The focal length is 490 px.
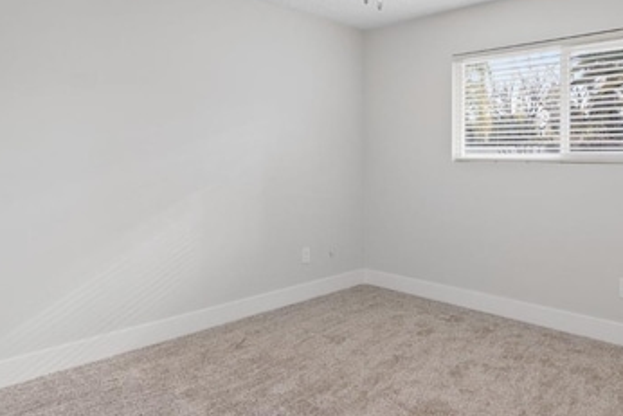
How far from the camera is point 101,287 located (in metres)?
3.09

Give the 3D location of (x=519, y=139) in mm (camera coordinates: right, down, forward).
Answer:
(1546, -508, 3412)

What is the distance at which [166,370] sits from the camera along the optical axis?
2920 mm

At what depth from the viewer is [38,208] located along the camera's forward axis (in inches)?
112

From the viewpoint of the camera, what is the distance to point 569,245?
10.3ft

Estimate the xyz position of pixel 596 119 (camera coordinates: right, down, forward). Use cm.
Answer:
(188, -58, 295)

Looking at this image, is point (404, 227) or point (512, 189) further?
point (404, 227)

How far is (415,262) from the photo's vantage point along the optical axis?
4150 millimetres

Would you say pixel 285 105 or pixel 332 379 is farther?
pixel 285 105

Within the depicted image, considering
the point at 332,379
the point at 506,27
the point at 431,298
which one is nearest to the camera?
the point at 332,379

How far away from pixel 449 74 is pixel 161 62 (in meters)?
2.16

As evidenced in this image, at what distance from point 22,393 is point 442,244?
2819 mm

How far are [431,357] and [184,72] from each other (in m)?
2.38

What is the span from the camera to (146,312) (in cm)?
329

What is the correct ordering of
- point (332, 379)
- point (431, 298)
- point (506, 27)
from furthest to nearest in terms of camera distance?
point (431, 298)
point (506, 27)
point (332, 379)

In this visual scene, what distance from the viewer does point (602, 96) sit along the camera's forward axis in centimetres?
292

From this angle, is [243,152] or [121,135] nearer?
[121,135]

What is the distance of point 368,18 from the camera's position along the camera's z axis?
397cm

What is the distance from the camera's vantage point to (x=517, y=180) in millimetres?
3383

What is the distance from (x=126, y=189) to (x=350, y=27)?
2.38 metres

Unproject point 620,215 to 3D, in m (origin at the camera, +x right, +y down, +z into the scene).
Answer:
(1.94, 0.05, 2.87)

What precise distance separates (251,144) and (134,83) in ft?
3.07

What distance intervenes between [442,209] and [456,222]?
0.16 m
